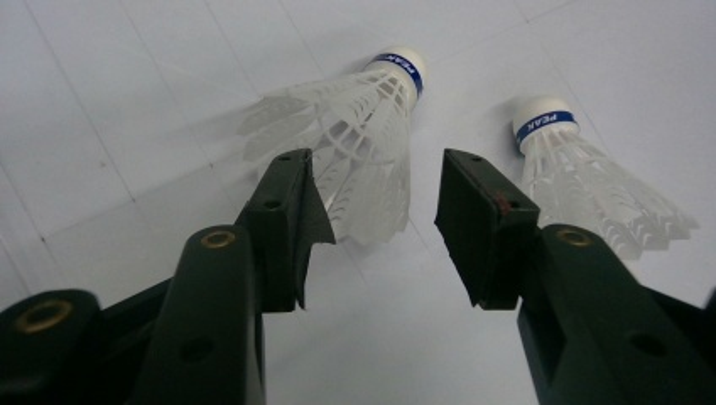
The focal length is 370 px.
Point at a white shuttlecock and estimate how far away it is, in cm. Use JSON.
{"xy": [563, 189], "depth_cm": 14.0}
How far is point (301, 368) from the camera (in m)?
0.136
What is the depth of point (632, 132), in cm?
20.1
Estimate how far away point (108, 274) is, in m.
0.127
